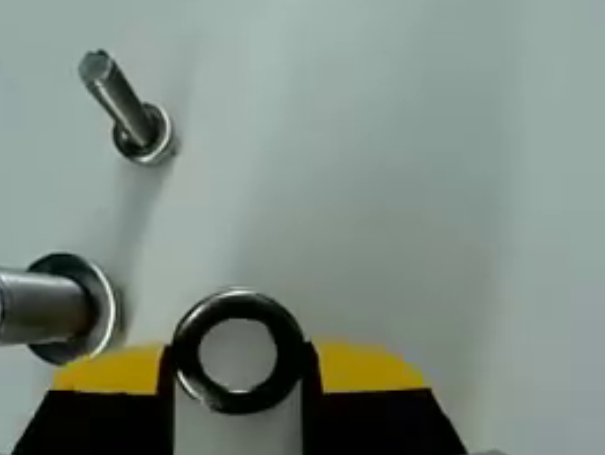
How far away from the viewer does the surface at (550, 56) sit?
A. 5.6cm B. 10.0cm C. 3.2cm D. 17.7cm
D. 17.7cm
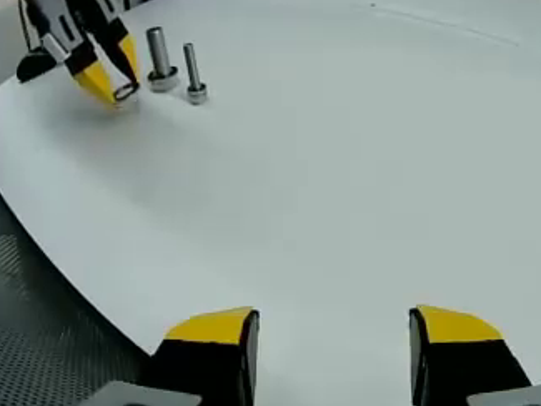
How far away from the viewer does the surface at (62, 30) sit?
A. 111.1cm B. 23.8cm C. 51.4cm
B. 23.8cm
